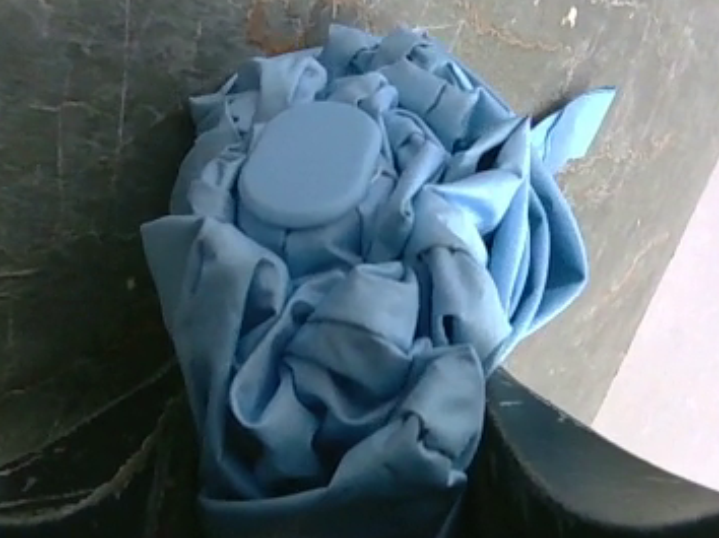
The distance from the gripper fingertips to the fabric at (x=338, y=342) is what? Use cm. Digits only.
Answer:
5.9
